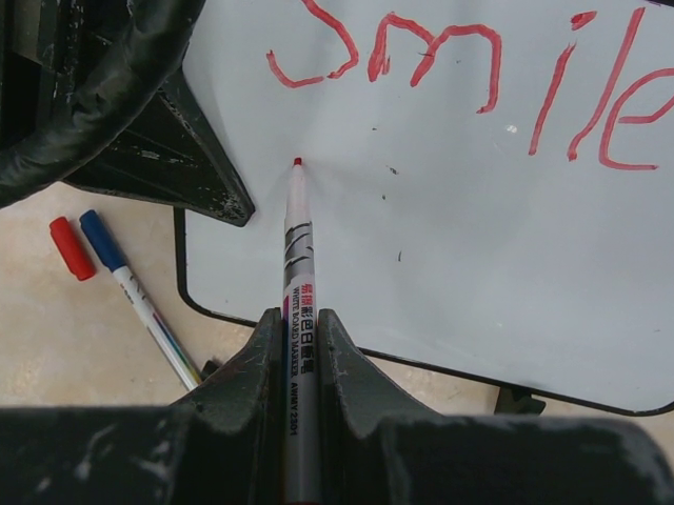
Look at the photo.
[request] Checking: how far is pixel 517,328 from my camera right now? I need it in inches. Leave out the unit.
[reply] 9.3
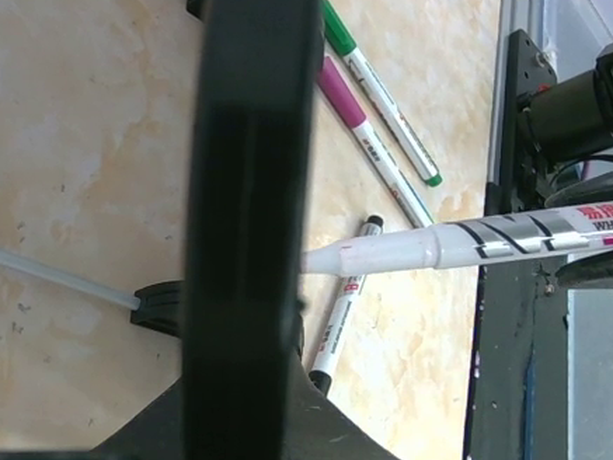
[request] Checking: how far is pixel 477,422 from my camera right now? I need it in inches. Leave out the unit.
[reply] 14.6
